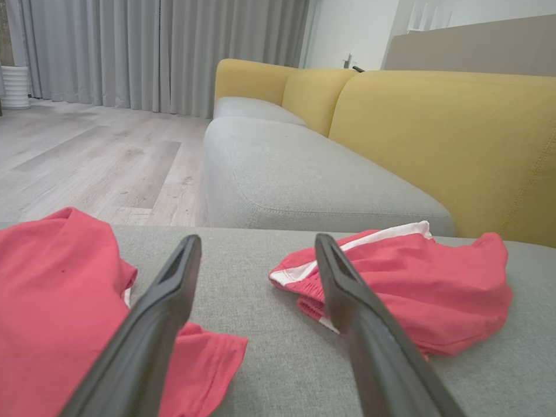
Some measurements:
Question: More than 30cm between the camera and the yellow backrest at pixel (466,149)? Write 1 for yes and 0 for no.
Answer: 1

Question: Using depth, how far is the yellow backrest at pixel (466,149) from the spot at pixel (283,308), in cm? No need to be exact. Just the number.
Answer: 75

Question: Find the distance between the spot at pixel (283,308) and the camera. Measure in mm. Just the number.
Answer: 246

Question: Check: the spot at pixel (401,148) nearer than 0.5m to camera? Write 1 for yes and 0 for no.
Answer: 0

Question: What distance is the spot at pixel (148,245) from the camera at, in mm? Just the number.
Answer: 310

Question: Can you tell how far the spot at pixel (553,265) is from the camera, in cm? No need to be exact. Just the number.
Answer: 46

